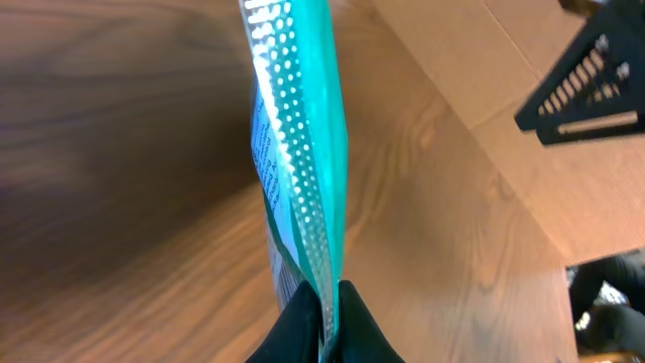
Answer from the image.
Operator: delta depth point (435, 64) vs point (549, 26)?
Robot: ~0.111 m
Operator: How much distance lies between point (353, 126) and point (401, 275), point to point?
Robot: ~0.231 m
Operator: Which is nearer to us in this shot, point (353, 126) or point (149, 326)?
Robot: point (149, 326)
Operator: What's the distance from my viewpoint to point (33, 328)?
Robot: ~0.175 m
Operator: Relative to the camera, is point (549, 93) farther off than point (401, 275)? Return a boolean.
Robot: false
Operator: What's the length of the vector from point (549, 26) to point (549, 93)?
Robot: ~0.587 m
